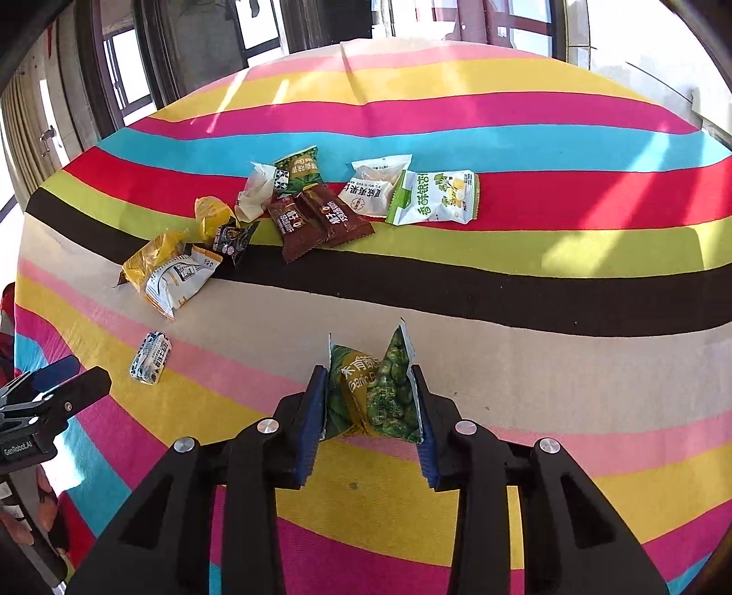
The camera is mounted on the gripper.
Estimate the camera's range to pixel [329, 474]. Around 10.8 cm
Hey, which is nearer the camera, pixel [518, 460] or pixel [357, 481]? Pixel [518, 460]
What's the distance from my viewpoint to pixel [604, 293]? Around 14.4 cm
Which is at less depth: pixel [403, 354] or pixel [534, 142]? Pixel [403, 354]
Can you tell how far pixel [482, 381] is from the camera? Around 12.9 cm
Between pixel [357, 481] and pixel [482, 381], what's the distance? Around 7.7 cm
